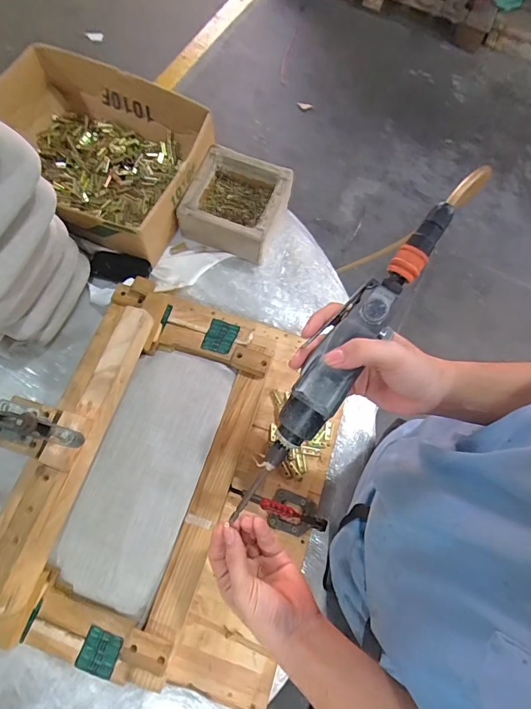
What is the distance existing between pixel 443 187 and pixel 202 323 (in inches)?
66.35

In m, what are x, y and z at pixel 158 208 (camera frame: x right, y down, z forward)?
(-0.186, -0.252, 0.682)

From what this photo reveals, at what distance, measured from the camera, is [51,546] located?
0.48 meters

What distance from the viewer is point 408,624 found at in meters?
0.33

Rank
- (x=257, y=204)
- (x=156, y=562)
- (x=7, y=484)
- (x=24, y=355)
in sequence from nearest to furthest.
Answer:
1. (x=156, y=562)
2. (x=7, y=484)
3. (x=24, y=355)
4. (x=257, y=204)

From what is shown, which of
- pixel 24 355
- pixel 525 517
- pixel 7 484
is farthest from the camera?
pixel 24 355

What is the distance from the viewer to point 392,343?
354 millimetres

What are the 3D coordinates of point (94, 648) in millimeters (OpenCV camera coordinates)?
(-217, 373, 482)

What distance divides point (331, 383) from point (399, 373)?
0.06m

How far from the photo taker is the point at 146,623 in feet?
1.64

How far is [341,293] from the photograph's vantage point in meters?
0.76

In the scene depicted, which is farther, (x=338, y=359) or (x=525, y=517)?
(x=338, y=359)

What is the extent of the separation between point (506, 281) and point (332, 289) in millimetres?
1238

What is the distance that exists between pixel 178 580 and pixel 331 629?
230 millimetres

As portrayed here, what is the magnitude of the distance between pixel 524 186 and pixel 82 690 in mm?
2258

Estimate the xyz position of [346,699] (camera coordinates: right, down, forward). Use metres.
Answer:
(0.071, 0.301, 0.336)

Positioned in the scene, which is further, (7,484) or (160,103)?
(160,103)

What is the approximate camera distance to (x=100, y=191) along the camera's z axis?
0.80 m

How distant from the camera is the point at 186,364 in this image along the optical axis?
0.62 meters

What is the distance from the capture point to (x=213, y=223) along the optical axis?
70.5 cm

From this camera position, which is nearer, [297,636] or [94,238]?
[297,636]

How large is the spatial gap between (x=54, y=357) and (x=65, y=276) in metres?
0.15

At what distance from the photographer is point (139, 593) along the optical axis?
499 millimetres
